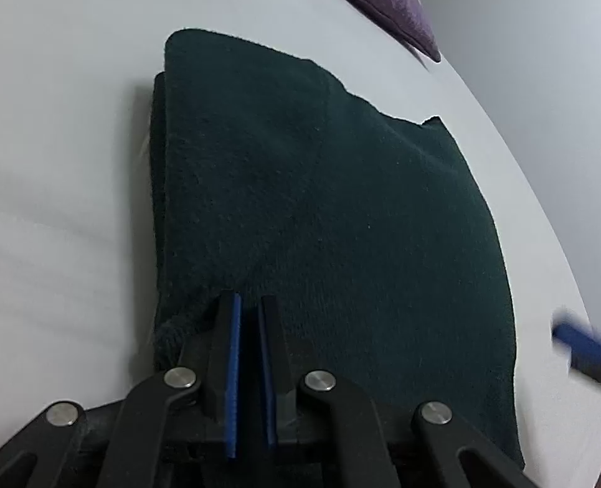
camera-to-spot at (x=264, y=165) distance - 0.148 m.
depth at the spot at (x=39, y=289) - 0.099 m.
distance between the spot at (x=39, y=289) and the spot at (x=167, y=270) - 0.043 m.
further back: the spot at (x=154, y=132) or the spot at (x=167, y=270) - The spot at (x=154, y=132).
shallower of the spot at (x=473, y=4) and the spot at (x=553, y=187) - The spot at (x=553, y=187).
